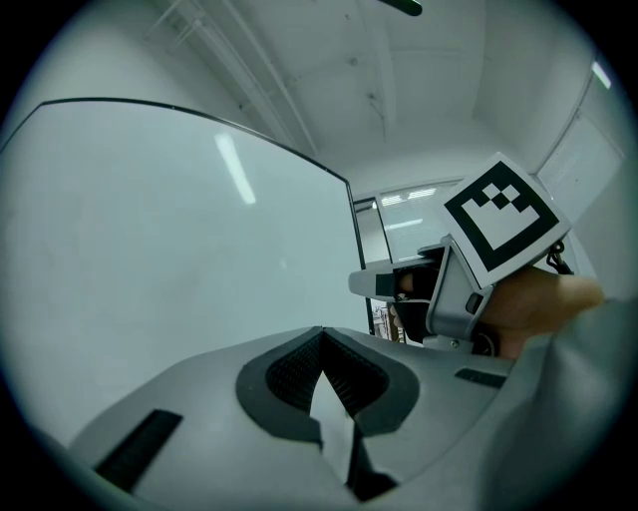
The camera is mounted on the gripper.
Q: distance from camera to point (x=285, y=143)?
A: 69.2 inches
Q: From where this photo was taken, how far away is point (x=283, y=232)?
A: 10.8 inches
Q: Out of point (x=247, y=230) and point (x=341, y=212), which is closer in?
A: Point (x=247, y=230)
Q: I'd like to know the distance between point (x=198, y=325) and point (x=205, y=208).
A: 6.7 inches
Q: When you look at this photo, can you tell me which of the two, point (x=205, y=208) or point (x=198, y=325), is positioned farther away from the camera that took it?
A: Point (x=205, y=208)
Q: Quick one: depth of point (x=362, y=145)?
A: 72.6 inches
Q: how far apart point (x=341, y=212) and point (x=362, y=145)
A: 82.6 inches
